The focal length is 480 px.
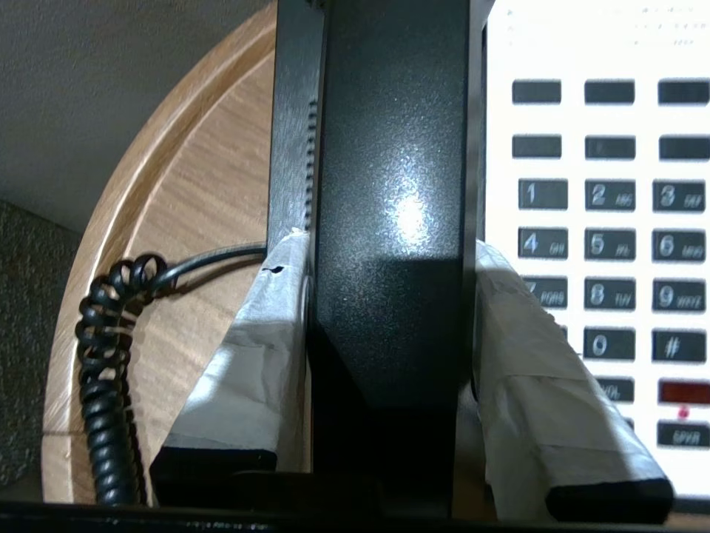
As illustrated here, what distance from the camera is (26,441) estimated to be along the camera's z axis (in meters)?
0.382

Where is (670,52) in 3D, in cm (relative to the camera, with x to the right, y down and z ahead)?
(9.9, -6.7, 15.5)

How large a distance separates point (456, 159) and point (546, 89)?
0.067 metres

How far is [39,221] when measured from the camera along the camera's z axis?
486 mm

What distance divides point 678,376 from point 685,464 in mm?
27

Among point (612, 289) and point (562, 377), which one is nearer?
point (562, 377)

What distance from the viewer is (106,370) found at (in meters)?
0.187

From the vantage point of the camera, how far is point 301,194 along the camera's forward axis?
157mm

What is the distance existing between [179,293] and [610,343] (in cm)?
16.0

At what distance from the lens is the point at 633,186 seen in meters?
0.151

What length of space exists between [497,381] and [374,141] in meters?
0.061

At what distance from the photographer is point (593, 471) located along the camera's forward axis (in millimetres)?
71

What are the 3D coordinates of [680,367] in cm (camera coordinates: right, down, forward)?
(9.9, 3.1, 14.8)

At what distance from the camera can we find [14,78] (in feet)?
1.034

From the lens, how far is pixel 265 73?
0.721 feet

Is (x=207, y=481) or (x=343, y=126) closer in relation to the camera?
(x=207, y=481)

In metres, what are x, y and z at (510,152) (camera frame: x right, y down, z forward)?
(0.050, -0.036, 0.156)

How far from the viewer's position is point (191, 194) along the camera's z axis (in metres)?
0.214

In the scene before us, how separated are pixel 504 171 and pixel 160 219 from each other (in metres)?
0.145

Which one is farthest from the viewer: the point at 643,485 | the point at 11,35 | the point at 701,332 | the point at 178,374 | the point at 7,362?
the point at 7,362

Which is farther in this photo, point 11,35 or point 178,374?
point 11,35

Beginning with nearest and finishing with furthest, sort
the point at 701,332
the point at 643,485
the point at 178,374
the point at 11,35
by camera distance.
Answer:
the point at 643,485 < the point at 701,332 < the point at 178,374 < the point at 11,35

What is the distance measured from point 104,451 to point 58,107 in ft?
0.952
